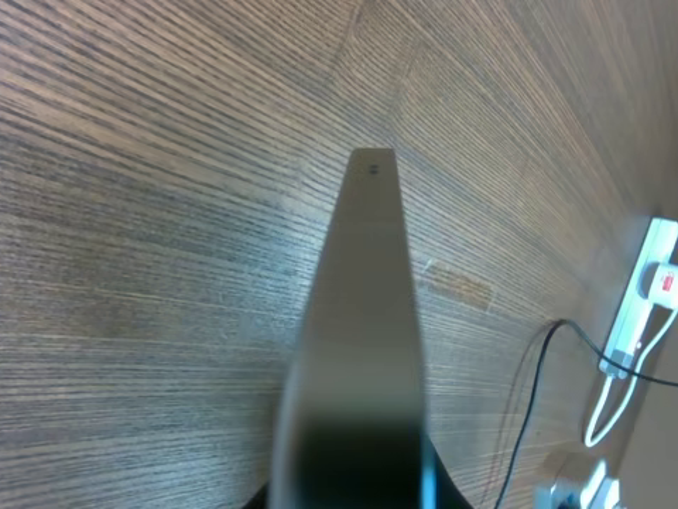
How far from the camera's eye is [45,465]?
0.14 meters

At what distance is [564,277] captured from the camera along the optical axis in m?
0.39

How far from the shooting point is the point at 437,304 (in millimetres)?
264

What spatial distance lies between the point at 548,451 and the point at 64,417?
49.9cm

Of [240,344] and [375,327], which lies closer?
[375,327]

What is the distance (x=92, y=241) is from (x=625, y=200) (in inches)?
19.22

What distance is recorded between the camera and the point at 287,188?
176 millimetres

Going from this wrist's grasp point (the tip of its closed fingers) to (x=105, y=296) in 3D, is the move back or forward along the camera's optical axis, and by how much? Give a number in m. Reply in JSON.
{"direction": "forward", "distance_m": 0.046}

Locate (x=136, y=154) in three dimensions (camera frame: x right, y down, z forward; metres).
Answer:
(-0.059, -0.029, 0.137)

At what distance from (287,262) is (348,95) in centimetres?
7.1

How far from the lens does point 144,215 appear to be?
0.14m

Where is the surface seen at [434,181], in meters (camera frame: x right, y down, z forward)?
(0.049, -0.037, 0.234)

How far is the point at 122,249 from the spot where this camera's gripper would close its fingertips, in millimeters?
91

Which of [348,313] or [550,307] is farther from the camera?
[550,307]

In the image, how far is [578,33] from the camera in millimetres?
300

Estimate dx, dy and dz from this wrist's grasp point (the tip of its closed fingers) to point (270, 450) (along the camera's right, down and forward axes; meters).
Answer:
(-0.034, 0.053, 0.108)

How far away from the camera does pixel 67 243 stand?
13.1cm

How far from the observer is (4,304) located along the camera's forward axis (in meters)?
0.12

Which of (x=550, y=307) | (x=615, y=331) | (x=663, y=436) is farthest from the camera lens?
(x=663, y=436)

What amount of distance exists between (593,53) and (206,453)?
0.36 m

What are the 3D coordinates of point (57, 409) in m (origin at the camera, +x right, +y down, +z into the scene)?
(-0.084, 0.046, 0.140)

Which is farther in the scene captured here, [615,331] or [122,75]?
[615,331]

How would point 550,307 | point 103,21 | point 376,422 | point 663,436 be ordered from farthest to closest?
point 663,436, point 550,307, point 103,21, point 376,422

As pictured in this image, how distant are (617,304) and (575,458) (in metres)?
0.40

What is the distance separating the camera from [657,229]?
0.54m

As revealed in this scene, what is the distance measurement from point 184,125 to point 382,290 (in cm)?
10.5

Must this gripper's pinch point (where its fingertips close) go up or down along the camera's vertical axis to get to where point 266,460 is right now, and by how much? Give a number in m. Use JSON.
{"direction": "down", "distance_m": 0.057}
